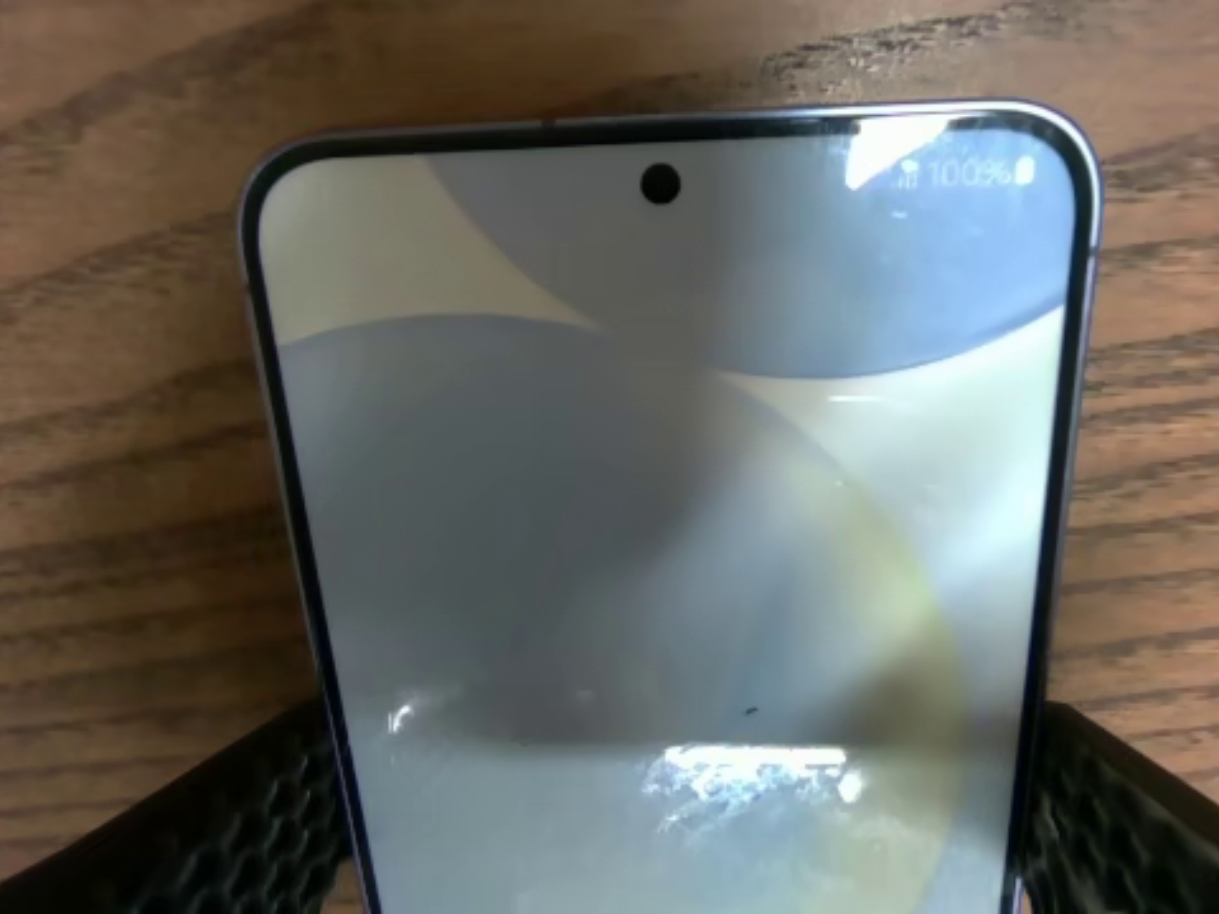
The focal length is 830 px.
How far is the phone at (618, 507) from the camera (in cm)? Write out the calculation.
Physical span ≈ 7.4 cm
Edge pixels: (288, 507), (1062, 507)
Span in pixels = 1062 - 288 = 774 px
Depth = focal length × physical span / span in pixels = 830 × 7.4 / 774 = 7.9 cm
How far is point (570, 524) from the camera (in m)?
0.079
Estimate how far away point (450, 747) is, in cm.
8.7
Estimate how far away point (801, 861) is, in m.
0.090
